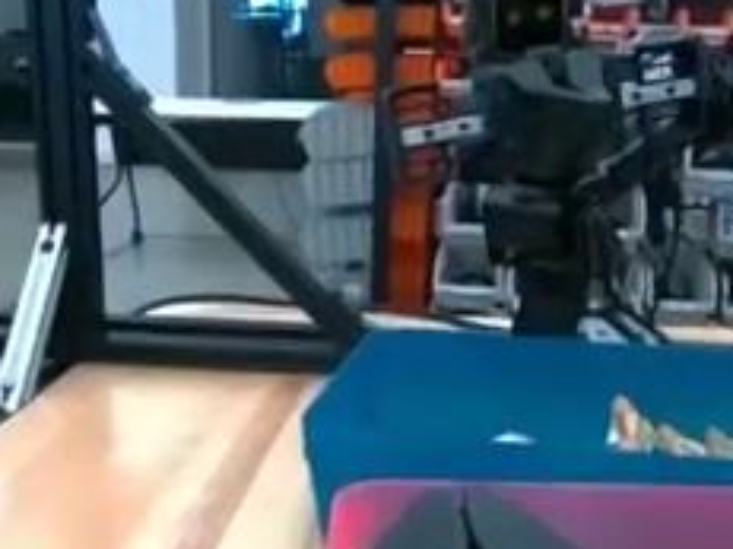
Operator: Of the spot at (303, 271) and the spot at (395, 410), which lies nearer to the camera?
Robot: Between the spot at (303, 271) and the spot at (395, 410), the one that comes first in depth is the spot at (395, 410).
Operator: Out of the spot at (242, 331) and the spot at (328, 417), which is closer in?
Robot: In the comparison between the spot at (242, 331) and the spot at (328, 417), the closer to the camera is the spot at (328, 417).
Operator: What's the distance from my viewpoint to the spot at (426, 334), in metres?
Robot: By my estimate, the spot at (426, 334) is 0.641 m from the camera.
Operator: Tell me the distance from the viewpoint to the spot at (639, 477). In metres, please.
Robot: The spot at (639, 477) appears at a camera distance of 0.449 m.
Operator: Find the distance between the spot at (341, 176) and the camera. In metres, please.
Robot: The spot at (341, 176) appears at a camera distance of 2.700 m.
